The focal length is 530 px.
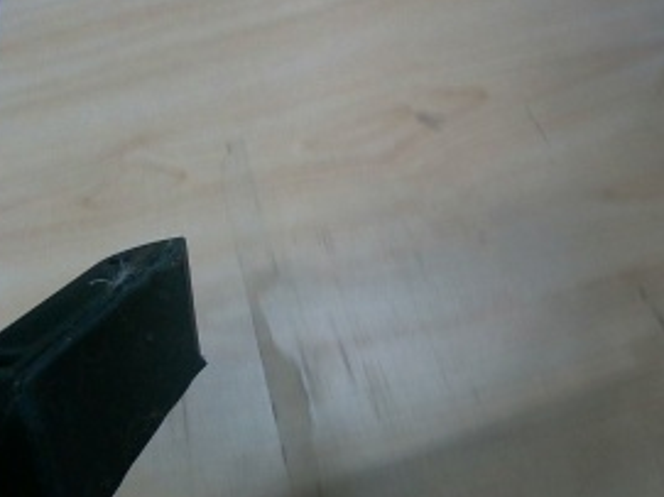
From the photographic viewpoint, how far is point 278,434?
12.9 cm

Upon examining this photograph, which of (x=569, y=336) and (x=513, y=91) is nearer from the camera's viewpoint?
(x=569, y=336)

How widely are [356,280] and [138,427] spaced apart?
0.079m

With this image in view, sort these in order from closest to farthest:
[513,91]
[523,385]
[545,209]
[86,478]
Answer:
1. [86,478]
2. [523,385]
3. [545,209]
4. [513,91]

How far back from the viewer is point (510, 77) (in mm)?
173

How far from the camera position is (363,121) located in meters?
0.173

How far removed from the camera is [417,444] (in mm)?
122

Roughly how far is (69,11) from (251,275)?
0.498 feet

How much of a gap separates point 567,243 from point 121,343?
0.375 feet

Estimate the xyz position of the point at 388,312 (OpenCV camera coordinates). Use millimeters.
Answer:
(15, 17, 139)

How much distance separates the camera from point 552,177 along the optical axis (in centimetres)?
15.1

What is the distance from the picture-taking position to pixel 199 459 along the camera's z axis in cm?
13.0

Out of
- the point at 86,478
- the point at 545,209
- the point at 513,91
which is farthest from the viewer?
the point at 513,91

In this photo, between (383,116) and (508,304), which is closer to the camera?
(508,304)

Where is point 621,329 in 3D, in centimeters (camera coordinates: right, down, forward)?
(7.3, 2.0, 12.5)

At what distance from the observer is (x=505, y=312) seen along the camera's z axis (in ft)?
0.437

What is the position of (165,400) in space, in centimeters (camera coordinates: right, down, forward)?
(-2.4, 2.2, 8.1)

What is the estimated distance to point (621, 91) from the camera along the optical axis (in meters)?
0.162

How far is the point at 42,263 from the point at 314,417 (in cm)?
9.5

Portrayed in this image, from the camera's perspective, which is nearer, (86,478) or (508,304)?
(86,478)

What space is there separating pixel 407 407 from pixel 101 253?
0.100m

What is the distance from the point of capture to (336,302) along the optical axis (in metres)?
0.144

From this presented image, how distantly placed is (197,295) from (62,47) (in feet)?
0.418
